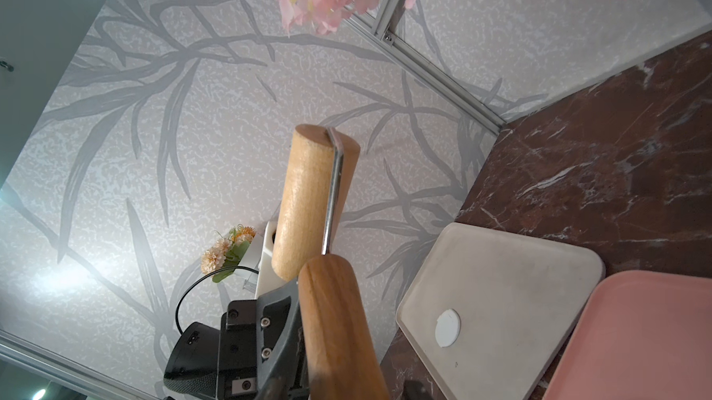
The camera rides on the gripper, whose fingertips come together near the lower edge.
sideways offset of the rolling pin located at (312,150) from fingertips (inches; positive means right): -0.7
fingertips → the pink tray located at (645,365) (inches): 12.7
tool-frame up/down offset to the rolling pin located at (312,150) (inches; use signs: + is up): 2.4
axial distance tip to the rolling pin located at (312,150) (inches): 3.5
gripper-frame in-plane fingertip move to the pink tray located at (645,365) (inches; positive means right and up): (10.9, -4.7)
